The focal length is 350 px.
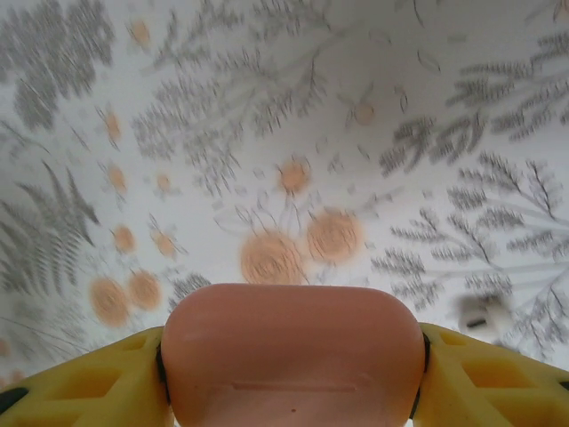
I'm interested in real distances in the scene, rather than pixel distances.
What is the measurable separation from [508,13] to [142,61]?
0.195m

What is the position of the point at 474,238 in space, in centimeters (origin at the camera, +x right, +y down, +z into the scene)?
(8.6, 1.2, 15.8)

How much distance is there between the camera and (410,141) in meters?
0.162

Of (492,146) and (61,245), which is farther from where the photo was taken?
(61,245)

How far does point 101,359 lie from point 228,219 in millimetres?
138

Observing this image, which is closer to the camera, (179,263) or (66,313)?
(179,263)

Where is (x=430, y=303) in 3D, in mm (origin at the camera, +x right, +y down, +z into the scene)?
(71, 45, 170)

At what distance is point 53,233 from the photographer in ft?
0.910

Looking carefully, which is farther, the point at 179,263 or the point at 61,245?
the point at 61,245

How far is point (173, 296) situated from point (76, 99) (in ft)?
0.507

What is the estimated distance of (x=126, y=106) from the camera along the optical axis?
0.225 meters

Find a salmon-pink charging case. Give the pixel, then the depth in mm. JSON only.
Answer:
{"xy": [293, 351], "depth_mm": 70}

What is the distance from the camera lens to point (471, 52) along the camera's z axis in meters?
0.146

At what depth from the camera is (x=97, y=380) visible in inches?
2.77

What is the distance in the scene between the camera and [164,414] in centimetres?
7.6

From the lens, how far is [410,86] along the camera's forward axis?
0.158 metres

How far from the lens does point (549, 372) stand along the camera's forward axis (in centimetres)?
6.5

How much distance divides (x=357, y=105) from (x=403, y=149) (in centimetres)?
3.0
